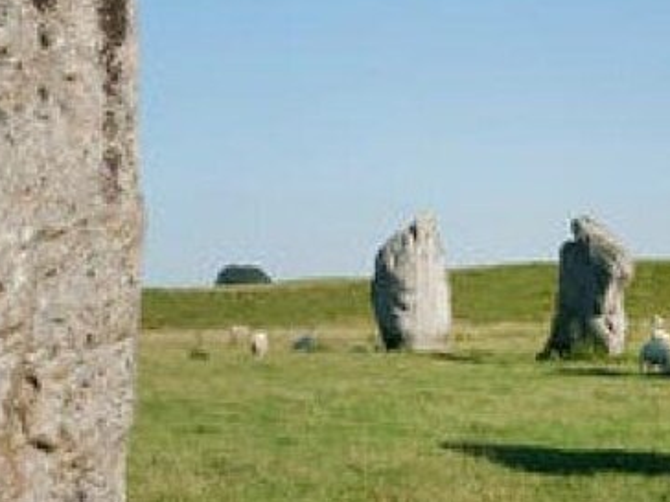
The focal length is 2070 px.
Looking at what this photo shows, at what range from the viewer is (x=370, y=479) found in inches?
729

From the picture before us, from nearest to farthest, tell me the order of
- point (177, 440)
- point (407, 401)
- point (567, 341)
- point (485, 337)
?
point (177, 440) < point (407, 401) < point (567, 341) < point (485, 337)

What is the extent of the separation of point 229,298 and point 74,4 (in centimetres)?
6263

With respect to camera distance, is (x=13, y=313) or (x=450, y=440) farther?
(x=450, y=440)

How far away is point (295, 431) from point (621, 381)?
33.0ft

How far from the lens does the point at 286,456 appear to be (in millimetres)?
20277

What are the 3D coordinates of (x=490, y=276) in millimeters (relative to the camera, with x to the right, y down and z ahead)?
(5286, 866, 71437)

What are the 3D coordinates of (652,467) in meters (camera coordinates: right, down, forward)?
(2.94, 2.02, 19.72)

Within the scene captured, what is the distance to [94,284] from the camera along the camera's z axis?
24.8ft

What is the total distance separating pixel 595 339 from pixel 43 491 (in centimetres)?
3190

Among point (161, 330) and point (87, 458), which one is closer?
point (87, 458)

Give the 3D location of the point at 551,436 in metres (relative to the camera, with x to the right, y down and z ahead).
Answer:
(2.34, 2.01, 22.88)

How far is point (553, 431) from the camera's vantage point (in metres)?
23.5

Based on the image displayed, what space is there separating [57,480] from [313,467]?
471 inches

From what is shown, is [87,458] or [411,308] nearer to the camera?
[87,458]

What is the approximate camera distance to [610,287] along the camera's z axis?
3920 cm

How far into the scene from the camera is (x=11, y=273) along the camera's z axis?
23.3 feet

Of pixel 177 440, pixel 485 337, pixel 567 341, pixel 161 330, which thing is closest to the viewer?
pixel 177 440

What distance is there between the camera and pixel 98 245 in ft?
24.8

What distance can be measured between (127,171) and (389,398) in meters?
19.9

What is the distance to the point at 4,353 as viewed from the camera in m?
7.14

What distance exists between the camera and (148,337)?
49.9 metres

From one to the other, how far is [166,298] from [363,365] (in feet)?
124
